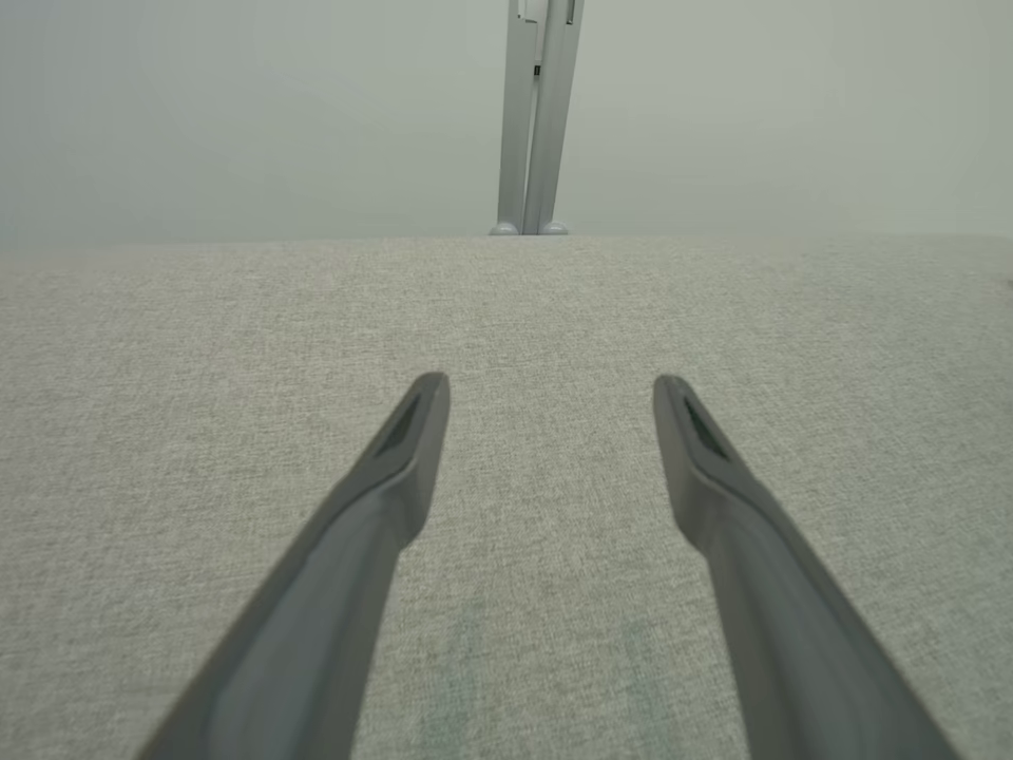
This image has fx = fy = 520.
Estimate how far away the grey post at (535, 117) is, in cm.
61.8
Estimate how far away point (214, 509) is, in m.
0.167
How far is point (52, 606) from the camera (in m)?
0.139
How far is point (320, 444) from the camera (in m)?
0.191
